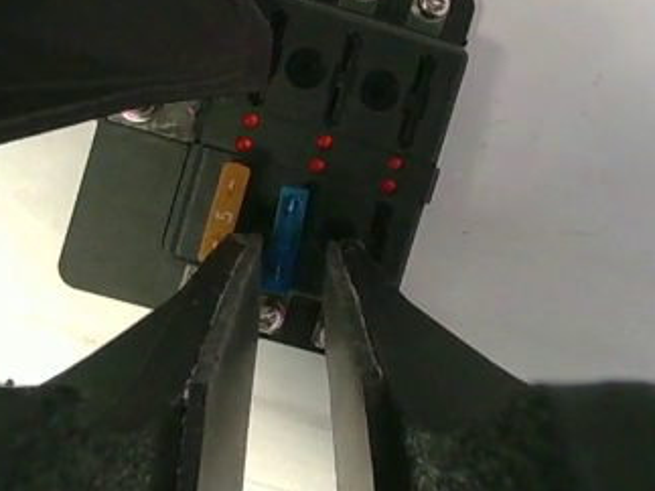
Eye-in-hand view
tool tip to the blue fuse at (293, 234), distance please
0.6 in
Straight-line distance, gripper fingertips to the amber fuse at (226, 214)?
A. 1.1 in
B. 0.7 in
B.
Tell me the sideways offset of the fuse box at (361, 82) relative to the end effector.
0.7 in right
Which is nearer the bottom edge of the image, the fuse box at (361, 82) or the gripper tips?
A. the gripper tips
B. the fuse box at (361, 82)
A.
